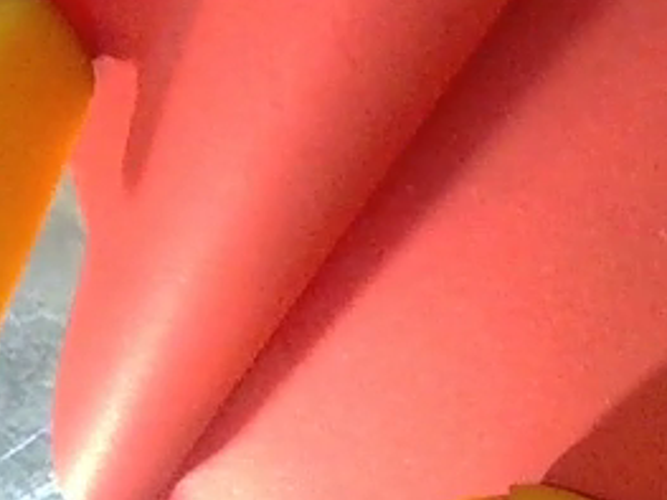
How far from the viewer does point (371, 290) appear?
3.71 inches

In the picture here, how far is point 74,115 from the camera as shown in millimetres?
104

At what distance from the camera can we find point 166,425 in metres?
0.119

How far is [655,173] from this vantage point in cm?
6.9

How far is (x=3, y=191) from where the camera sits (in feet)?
0.322

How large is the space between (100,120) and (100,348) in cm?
2.6

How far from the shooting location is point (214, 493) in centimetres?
12.8

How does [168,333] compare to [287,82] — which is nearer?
[287,82]

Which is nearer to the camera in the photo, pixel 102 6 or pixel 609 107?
pixel 609 107

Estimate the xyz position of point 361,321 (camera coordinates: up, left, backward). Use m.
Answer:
(-0.007, -0.003, -0.097)

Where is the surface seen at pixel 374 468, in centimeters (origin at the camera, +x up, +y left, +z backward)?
(-2.2, -0.5, -10.5)

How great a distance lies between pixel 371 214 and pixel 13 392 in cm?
9.6

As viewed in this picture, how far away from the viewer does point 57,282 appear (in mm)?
142

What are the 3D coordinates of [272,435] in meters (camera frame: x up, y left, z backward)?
(-0.020, 0.006, -0.114)

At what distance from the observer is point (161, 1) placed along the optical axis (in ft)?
0.311

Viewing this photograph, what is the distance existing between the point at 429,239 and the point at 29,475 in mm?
113

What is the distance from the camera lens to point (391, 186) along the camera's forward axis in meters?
0.087

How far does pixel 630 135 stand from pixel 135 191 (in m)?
0.056

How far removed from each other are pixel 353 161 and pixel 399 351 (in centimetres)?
2.1
